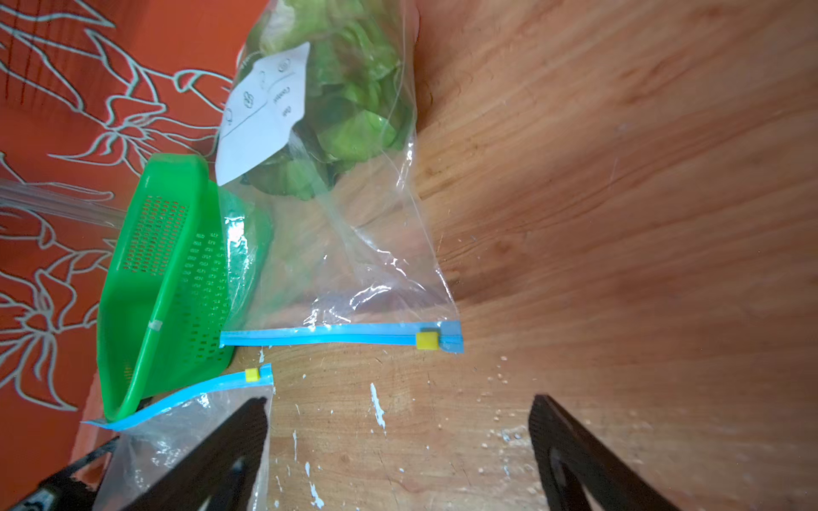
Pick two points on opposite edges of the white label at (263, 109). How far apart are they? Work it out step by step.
True span: about 12.9 cm
Edge pixels: (218, 184), (304, 43)
Span in pixels = sqrt((304 - 218)^2 + (184 - 43)^2) = 165 px
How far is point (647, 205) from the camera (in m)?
0.135
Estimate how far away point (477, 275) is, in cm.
18.0
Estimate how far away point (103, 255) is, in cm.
69.9
